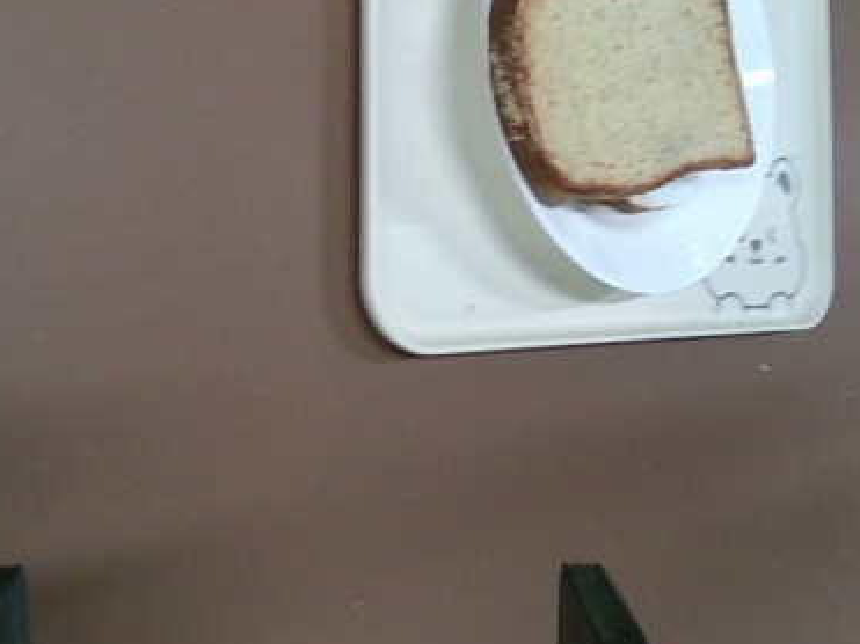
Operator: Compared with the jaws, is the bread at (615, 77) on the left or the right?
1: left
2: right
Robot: 2: right
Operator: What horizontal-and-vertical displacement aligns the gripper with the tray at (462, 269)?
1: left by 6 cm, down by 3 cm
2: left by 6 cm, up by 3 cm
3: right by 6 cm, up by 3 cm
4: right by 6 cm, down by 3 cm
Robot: 3: right by 6 cm, up by 3 cm
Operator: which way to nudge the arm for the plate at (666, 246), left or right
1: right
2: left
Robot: 1: right
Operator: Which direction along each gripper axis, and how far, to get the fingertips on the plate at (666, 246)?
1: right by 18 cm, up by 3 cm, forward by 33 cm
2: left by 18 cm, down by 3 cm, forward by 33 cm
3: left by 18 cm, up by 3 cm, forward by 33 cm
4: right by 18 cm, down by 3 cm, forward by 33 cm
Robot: 1: right by 18 cm, up by 3 cm, forward by 33 cm
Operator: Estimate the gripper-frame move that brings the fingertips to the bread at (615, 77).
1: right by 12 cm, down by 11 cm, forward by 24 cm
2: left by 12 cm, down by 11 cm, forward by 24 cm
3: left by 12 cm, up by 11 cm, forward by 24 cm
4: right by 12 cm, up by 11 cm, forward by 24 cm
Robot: 4: right by 12 cm, up by 11 cm, forward by 24 cm
